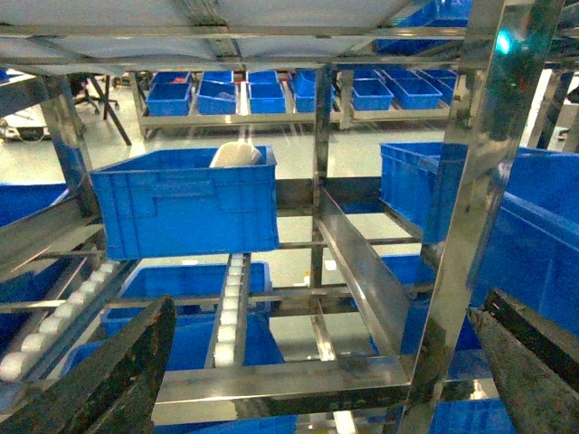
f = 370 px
<question>Tell me how far into the scene the blue crate at (181, 204) sits, measured from the camera. Use centimetres.</question>
<answer>63.2 centimeters.</answer>
<question>Report the depth value at the point at (545, 42). Use centimetres.</question>
<answer>22.8 centimeters.</answer>
<question>How much is the distance from the point at (426, 364) to the blue crate at (181, 204) in centimetres?</question>
<answer>45.8 centimeters.</answer>
<question>What's the difference between how far the point at (426, 364) is and how far the point at (464, 250) is from the camera in centimetres?</question>
<answer>6.8 centimeters.</answer>
<question>The point at (47, 230) or the point at (73, 321): which one is farther away from the camera?</question>
<answer>The point at (47, 230).</answer>
<question>Is the camera closer to the point at (517, 386) than to the point at (146, 237)?</question>
<answer>Yes.</answer>
